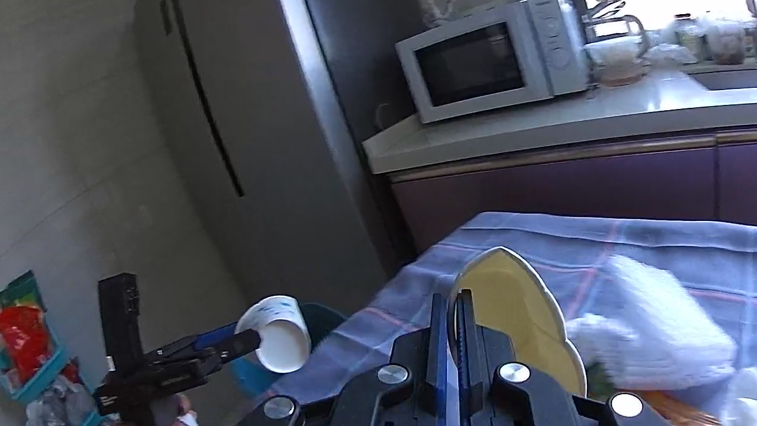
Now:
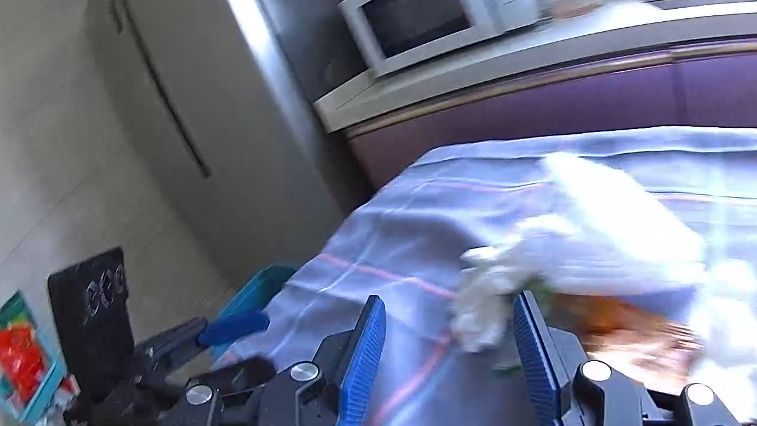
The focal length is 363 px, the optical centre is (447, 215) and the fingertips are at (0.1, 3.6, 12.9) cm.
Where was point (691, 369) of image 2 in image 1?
out of view
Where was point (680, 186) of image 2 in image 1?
[716, 284]
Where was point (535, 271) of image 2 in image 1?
[593, 363]
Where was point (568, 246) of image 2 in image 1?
[628, 349]
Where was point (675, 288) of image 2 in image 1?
[707, 383]
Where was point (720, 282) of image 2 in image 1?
[744, 379]
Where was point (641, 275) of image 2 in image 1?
[682, 373]
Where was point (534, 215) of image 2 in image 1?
[588, 302]
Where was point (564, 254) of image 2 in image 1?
[624, 356]
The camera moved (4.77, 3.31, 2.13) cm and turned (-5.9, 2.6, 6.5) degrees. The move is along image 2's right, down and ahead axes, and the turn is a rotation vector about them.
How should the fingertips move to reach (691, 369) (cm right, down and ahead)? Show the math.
In image 1: out of view, so can't triangulate
Depth by eye ≈ 13.1 cm
Right of the camera ≈ 11.5 cm
Down from the camera ≈ 7.3 cm
From the fingertips = (right, down, depth) − fingertips = (11.5, 7.3, 13.1) − (0.1, 3.6, 12.9) = (11.4, 3.7, 0.2) cm
Between the fingers? no
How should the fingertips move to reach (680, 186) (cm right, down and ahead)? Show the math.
In image 1: (716, 284)
Lens distortion: too large to triangulate
Depth by eye ≈ 26.6 cm
Right of the camera ≈ 20.1 cm
Down from the camera ≈ -2.5 cm
From the fingertips = (right, down, depth) − fingertips = (20.1, -2.5, 26.6) − (0.1, 3.6, 12.9) = (20.0, -6.1, 13.7) cm
Between the fingers? no
